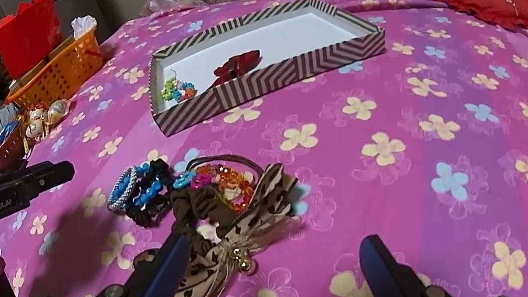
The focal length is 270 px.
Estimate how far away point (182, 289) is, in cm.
15.7
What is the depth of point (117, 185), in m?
0.26
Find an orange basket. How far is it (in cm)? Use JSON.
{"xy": [78, 59], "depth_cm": 53.5}
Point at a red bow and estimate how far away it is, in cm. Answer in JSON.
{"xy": [244, 63], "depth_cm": 35.9}
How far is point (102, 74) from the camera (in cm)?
57.0
